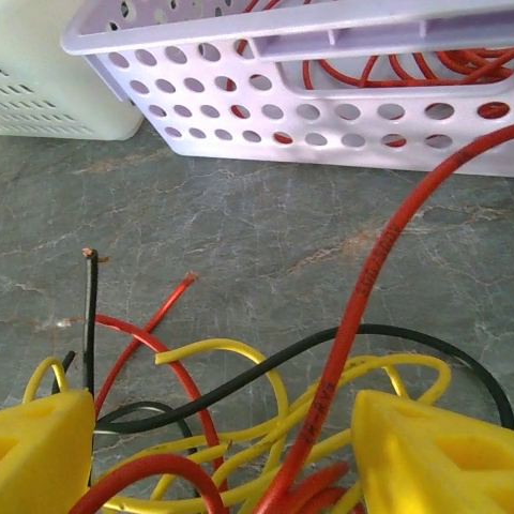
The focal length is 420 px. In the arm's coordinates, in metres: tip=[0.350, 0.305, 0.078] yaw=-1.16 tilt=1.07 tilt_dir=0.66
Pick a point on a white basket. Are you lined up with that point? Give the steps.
White basket: pixel (162, 58)
Spot straight below the gripper: (293, 444)
Gap right in the image: about -0.018 m
Gap up in the image: about 0.124 m
Image right, in the arm's axes = (cos(yaw), sin(yaw)) = (cos(-1.16), sin(-1.16)) = (0.399, -0.917)
Image up, in the arm's axes = (-sin(yaw), cos(yaw)) = (0.917, 0.399)
Move = gap right * image right + gap up * image up = -0.018 * (0.399, -0.917) + 0.124 * (0.917, 0.399) = (0.107, 0.066) m
Target = tip + move = (0.350, 0.305) + (0.107, 0.066) = (0.457, 0.371) m
Length of the move = sqrt(0.107^2 + 0.066^2) = 0.126 m
Lined up (within 0.02 m)? 0.126 >= 0.02, so no
